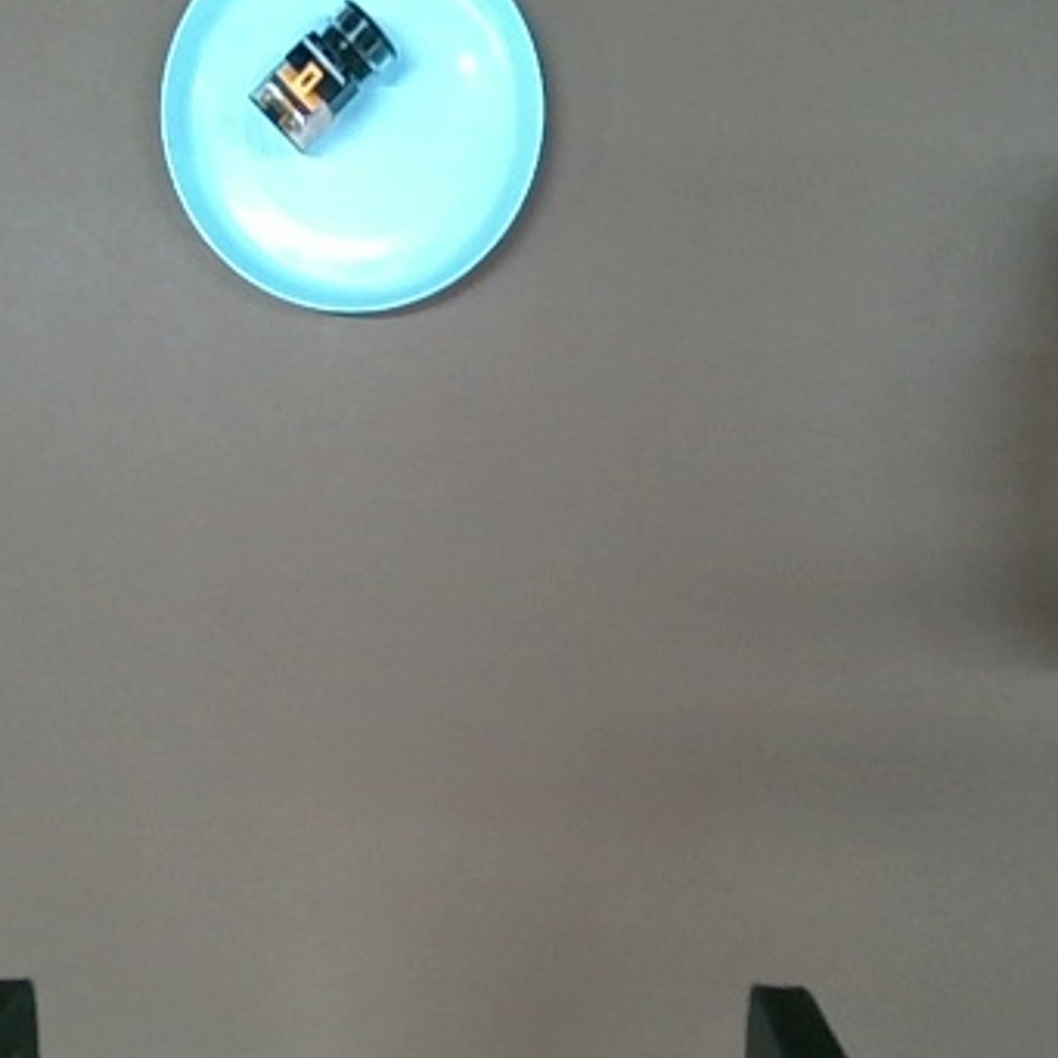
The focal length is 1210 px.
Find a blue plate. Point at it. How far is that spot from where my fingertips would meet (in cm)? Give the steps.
Where the fingertips would meet: pixel (393, 1051), depth: about 16.4 cm
Blue plate: pixel (358, 224), depth: about 59.7 cm
Ahead = object depth - fingertip depth = 59.7 - 16.4 = 43.3 cm
Right of the fingertips: about -4.5 cm
Down from the fingertips: about -24.7 cm
Distance = sqrt(ahead^2 + right^2 + down^2) = sqrt(43.3^2 + (-4.5)^2 + (-24.7)^2) = 50.1 cm
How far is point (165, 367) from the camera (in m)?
0.62
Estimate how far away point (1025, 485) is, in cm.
61.0
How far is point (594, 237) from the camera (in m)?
0.60
